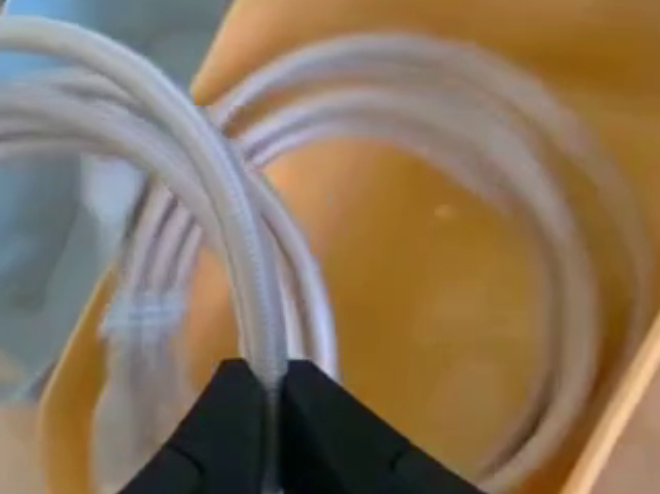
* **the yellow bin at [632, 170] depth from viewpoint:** 0.21 m
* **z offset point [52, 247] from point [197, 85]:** 0.14 m
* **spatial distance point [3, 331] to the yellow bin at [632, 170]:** 0.27 m
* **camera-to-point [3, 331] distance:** 0.31 m
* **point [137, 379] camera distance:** 0.18 m
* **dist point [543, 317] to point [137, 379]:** 0.12 m
